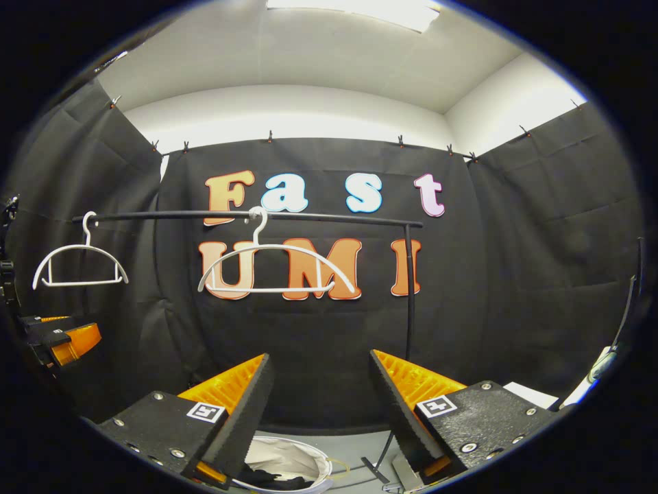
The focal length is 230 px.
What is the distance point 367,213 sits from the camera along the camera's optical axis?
1.116 metres

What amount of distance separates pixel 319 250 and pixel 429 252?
1.956 feet

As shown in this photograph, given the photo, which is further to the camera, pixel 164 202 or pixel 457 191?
pixel 457 191

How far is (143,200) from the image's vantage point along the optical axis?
0.891 m

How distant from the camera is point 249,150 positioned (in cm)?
112.7

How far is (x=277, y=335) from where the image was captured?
991 mm

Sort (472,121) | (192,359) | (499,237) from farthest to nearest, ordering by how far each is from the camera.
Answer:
(472,121)
(499,237)
(192,359)

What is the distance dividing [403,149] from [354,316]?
1162 mm

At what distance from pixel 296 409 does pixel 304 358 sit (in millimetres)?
427

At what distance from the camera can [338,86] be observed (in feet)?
5.867

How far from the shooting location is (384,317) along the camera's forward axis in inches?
41.21

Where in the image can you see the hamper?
(285, 462)

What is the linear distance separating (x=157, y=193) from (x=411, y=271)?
53.66 inches

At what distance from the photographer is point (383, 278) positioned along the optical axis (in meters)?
1.078

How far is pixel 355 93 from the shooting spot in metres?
1.816

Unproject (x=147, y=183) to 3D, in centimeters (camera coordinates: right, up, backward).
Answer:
(-106.7, 44.2, -91.7)

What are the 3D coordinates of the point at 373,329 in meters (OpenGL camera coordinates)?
(0.231, -0.475, -1.033)
